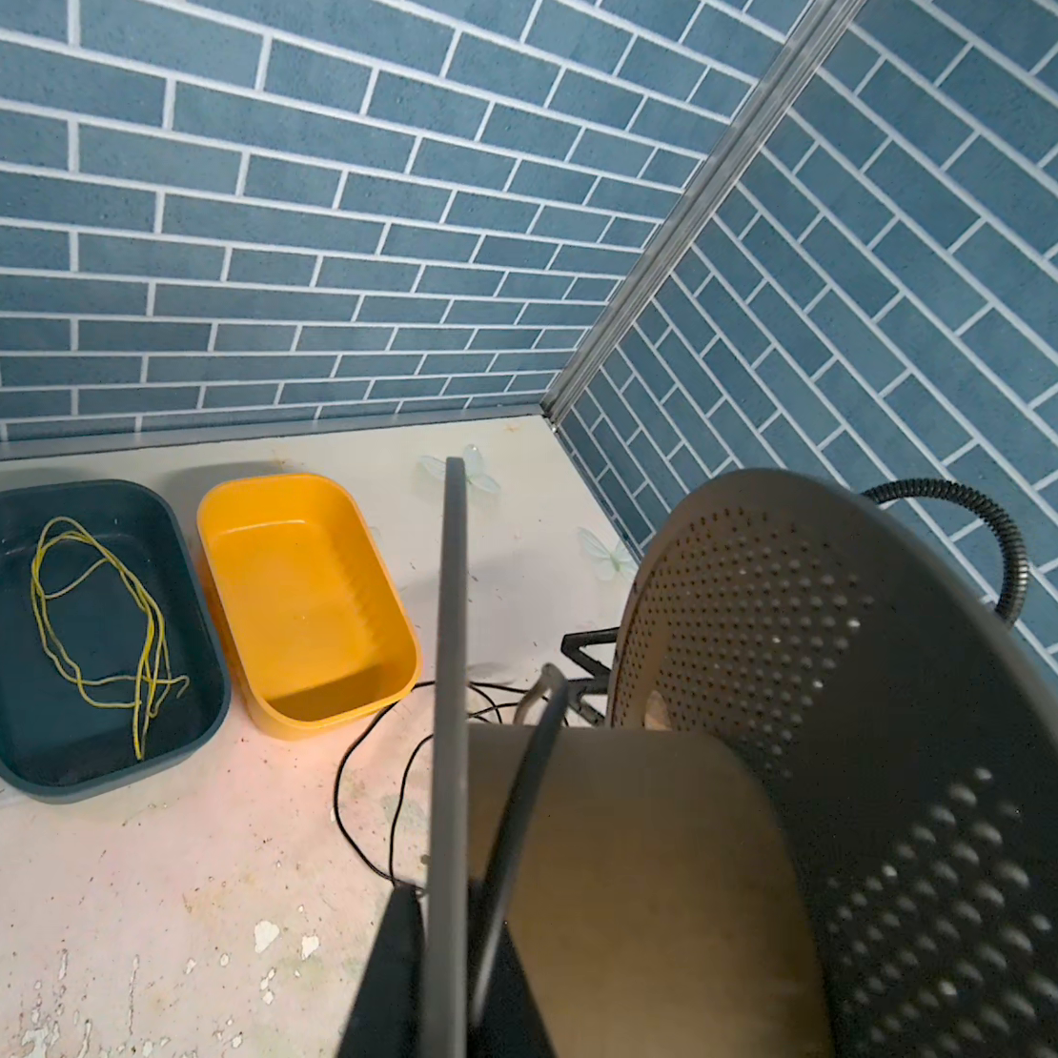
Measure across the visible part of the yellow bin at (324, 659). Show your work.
Physical span ≈ 24.2 cm
Edges: (261, 478), (347, 720)
Span in pixels = √((347 - 261)² + (720 - 478)²) = 257 px
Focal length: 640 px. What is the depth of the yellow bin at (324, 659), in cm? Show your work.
Distance = focal length × physical span / span in pixels = 640 × 24.2 / 257 = 60.3 cm
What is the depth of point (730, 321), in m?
0.822
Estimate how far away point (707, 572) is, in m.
0.136
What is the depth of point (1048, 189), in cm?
56.9
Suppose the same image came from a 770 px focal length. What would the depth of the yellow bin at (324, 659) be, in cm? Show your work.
Distance = focal length × physical span / span in pixels = 770 × 24.2 / 257 = 72.5 cm
